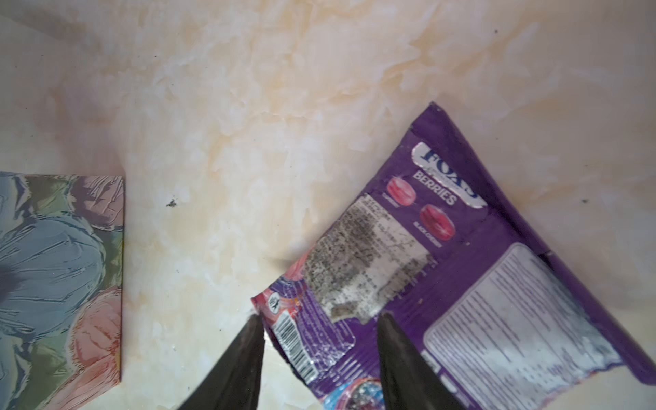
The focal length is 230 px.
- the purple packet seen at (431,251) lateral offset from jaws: right 2.2 in
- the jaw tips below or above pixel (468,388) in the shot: above
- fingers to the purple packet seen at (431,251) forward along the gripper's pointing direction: 1.0 in
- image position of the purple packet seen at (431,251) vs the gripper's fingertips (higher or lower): higher
